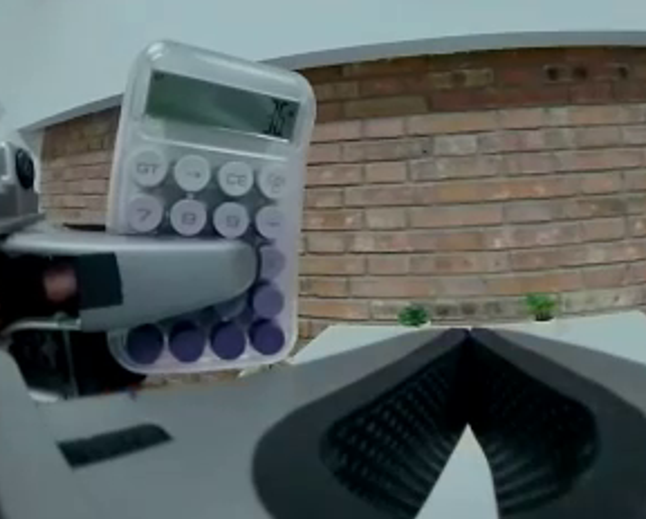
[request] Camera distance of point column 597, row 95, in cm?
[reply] about 53.7 centimetres
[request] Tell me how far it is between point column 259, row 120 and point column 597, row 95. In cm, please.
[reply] about 81.7 centimetres
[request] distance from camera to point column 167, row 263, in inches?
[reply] about 5.1 inches
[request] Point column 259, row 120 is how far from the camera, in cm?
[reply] about 14.5 centimetres
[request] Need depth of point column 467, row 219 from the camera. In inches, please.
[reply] about 29.3 inches
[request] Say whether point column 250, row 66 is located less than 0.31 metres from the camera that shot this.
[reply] yes
